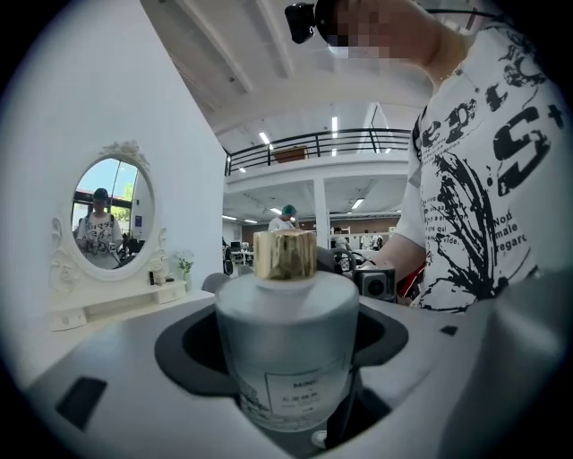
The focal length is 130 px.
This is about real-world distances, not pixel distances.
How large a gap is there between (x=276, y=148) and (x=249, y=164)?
883 millimetres

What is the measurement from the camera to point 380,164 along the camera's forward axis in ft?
8.344

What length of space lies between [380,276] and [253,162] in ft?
13.282

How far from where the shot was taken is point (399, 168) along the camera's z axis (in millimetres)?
2410

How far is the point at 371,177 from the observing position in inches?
106.23

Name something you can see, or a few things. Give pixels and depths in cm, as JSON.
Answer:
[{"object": "bottle", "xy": [287, 345], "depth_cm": 5.5}]

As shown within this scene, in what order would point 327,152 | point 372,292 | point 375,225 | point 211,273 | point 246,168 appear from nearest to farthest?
point 372,292 < point 211,273 < point 327,152 < point 246,168 < point 375,225

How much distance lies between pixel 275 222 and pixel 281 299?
194.8cm

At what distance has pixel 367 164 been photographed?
262.7 centimetres

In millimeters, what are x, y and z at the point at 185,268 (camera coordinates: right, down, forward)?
(-641, 248, 728)

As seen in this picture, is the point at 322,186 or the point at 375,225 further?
the point at 375,225

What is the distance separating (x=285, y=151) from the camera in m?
3.259

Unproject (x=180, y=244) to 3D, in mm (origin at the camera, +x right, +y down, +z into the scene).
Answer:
(-711, 99, 769)

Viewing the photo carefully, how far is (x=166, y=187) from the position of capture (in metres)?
0.672

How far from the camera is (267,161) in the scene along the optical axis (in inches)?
130.89

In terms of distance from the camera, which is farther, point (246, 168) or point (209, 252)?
point (246, 168)

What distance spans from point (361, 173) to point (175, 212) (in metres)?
3.284

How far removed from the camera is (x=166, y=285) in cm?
55.1
